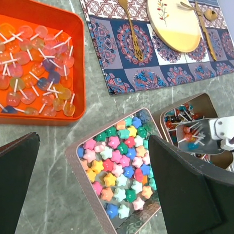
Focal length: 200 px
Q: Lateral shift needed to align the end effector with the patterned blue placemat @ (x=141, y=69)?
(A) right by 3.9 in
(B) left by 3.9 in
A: (A)
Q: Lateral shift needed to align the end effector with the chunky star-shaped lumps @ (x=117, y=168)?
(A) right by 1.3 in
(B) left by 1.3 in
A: (A)
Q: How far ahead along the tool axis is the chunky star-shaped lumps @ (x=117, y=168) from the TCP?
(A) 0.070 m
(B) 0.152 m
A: (A)
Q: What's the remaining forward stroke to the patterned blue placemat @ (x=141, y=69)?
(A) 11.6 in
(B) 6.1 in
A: (A)
